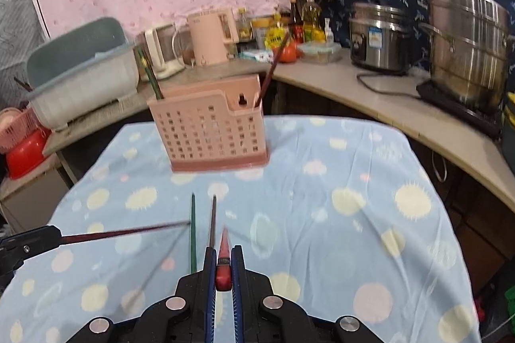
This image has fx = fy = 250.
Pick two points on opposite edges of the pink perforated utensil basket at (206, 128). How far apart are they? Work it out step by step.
Physical size ≈ 16.0 cm
Opposite edges: (202, 82), (213, 170)
Apparent size = √((213 - 202)² + (170 - 82)²) = 89 px
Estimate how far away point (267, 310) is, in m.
0.071
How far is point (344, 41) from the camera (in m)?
1.045
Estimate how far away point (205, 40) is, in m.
0.830
